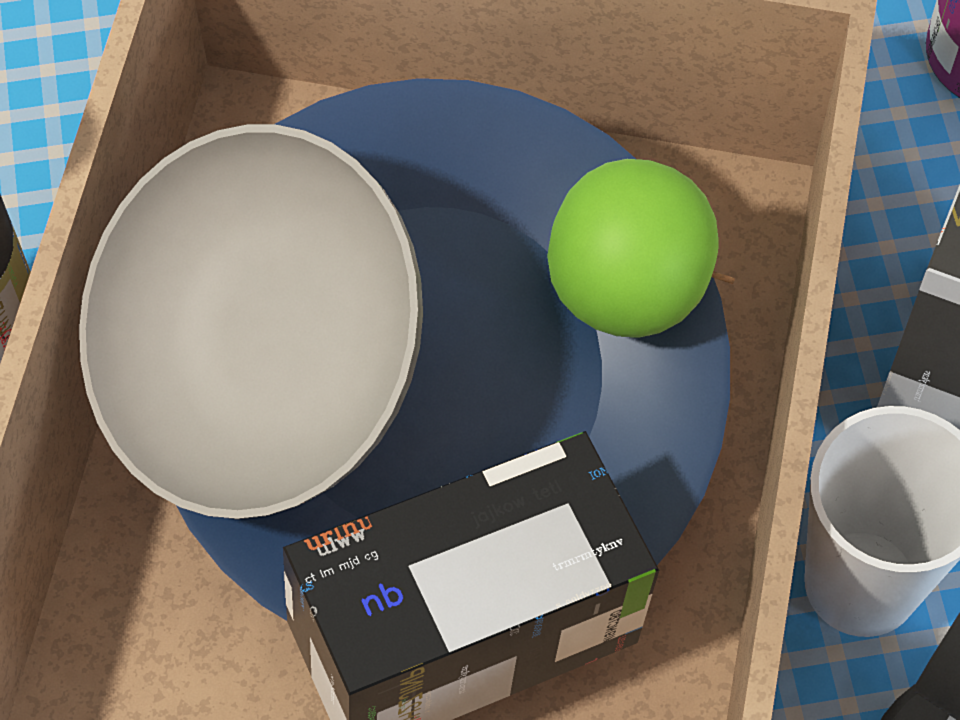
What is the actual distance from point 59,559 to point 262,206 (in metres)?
0.18

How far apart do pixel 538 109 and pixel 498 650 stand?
0.754 ft

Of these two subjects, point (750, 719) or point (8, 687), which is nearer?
point (750, 719)

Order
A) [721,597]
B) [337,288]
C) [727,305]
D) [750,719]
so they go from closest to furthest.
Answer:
[750,719]
[337,288]
[721,597]
[727,305]

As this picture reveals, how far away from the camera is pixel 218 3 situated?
3.224 feet

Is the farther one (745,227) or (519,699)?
(745,227)

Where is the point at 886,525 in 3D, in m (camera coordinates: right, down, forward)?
(0.166, 0.068, 0.914)

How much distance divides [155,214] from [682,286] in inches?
8.08

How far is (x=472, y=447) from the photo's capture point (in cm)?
89.4

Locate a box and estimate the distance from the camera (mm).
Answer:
[470,589], 795 mm

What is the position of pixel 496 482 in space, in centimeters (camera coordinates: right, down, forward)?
(0.6, 4.5, 81.6)

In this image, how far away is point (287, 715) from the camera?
35.09 inches

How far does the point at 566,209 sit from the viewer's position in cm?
85.6

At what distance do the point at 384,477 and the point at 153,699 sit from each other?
0.13m

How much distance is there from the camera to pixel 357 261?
848 millimetres

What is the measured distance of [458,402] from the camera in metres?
0.90

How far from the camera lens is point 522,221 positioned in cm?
90.9

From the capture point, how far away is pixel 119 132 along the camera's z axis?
0.90 m
